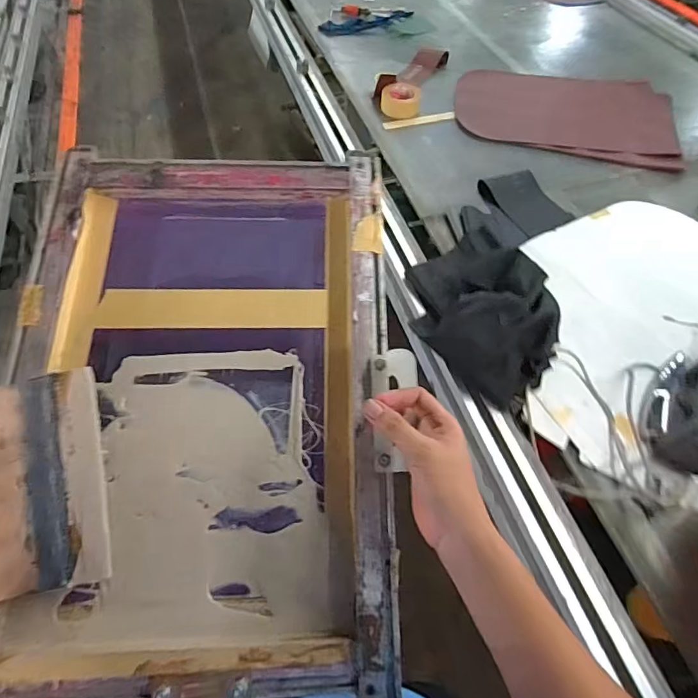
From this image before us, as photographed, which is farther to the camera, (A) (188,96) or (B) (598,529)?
(A) (188,96)

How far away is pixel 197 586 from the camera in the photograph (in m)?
0.498

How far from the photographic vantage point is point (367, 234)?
568 mm

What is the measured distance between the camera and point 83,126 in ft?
7.639

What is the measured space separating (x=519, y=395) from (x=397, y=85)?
94.3 centimetres

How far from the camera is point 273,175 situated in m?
0.589

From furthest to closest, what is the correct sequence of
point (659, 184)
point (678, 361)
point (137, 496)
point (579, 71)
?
point (579, 71) > point (659, 184) > point (678, 361) > point (137, 496)

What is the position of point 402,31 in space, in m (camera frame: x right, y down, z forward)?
(0.184, -1.086, 1.524)

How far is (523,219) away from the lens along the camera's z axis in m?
1.096

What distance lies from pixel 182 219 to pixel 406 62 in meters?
1.206

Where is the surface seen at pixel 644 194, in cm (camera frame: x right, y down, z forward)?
(70.0, -36.9, 110.0)

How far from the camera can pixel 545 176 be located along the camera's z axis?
1158 millimetres

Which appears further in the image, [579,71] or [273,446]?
[579,71]

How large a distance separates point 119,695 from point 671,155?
143.0cm

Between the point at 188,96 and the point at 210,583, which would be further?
the point at 188,96

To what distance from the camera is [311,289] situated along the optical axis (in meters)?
0.585

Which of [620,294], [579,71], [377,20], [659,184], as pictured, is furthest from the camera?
[579,71]

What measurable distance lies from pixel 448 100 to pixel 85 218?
3.842 ft

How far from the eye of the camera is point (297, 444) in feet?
1.763

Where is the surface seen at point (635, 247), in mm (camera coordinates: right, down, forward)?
(624, -224, 1026)

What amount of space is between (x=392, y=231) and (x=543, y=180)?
1.450ft

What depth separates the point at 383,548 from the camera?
1.621 feet

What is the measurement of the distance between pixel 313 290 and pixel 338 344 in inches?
2.88
